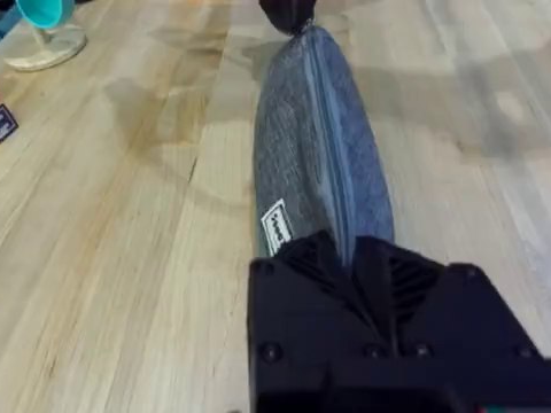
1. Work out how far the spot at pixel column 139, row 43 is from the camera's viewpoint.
49.4 cm
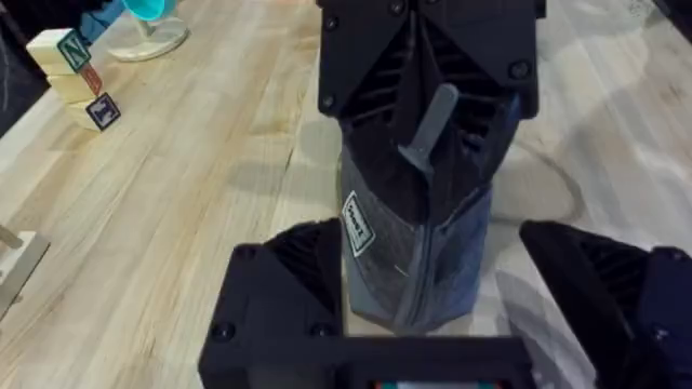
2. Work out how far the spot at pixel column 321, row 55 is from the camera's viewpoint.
17.1 cm
